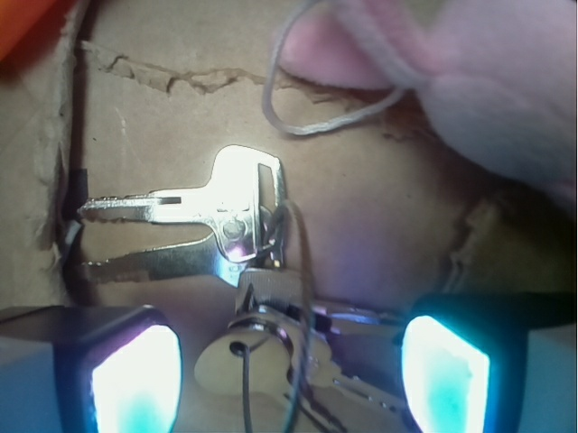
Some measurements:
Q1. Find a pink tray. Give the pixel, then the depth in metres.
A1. Not in this picture

